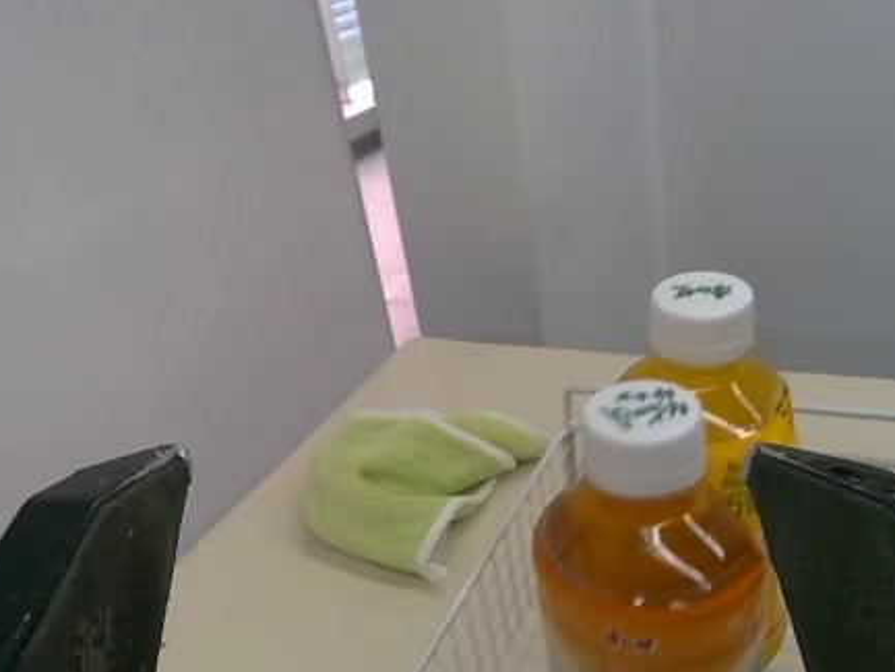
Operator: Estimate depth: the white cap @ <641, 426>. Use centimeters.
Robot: 19.8cm
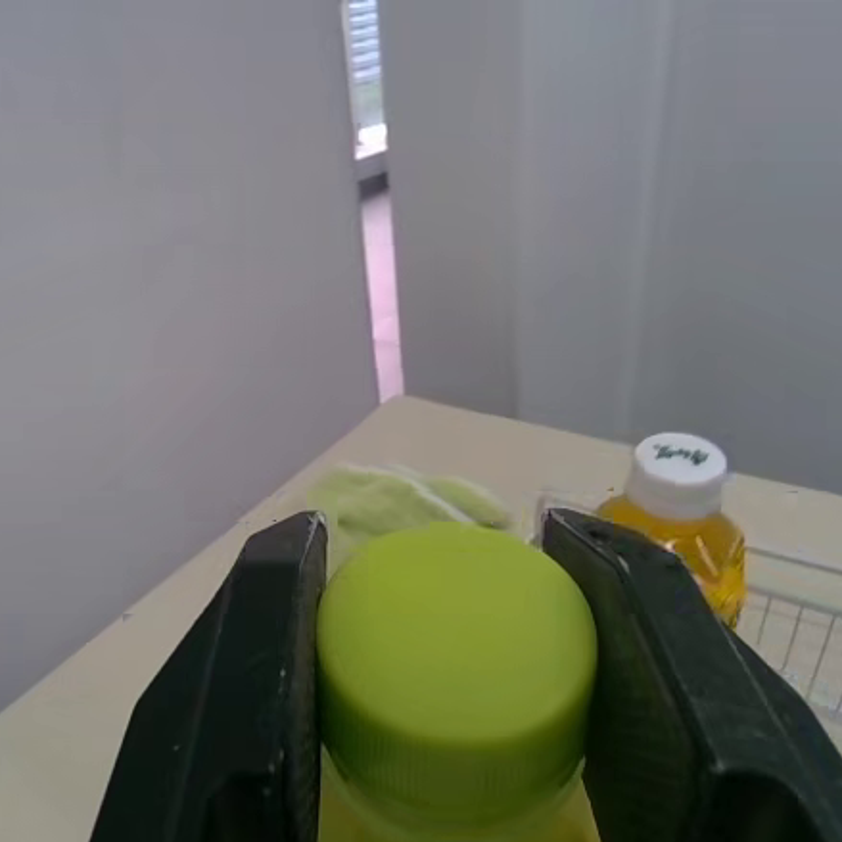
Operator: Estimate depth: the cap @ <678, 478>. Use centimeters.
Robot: 24.3cm
